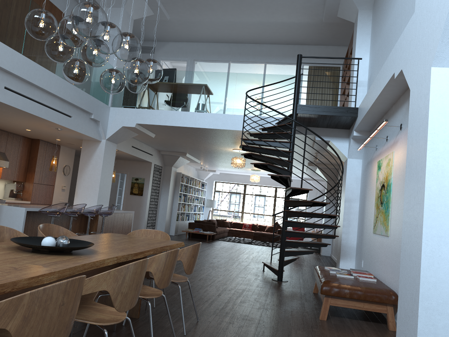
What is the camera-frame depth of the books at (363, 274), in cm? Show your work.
Opposite edges: (350, 272), (373, 275)
Physical size across the view ≈ 34.1 cm
Size in pixels = sqrt((373 - 350)^2 + (275 - 272)^2) = 23 px
Focal length ≈ 390 px
Depth = focal length * physical size / size in pixels = 390 * 34.1 / 23 = 578.2 cm
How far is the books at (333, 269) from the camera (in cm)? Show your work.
Opposite edges: (324, 267), (341, 269)
Physical size across the view ≈ 25.9 cm
Size in pixels = sqrt((341 - 324)^2 + (269 - 267)^2) = 17 px
Depth = focal length * physical size / size in pixels = 390 * 25.9 / 17 = 594.2 cm
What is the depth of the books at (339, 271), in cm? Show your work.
Opposite edges: (329, 270), (348, 272)
Physical size across the view ≈ 27.7 cm
Size in pixels = sqrt((348 - 329)^2 + (272 - 270)^2) = 19 px
Depth = focal length * physical size / size in pixels = 390 * 27.7 / 19 = 568.6 cm
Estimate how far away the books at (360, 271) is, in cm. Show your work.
Opposite edges: (349, 270), (370, 273)
Physical size across the view ≈ 32.2 cm
Size in pixels = sqrt((370 - 349)^2 + (273 - 270)^2) = 21 px
Depth = focal length * physical size / size in pixels = 390 * 32.2 / 21 = 598.0 cm
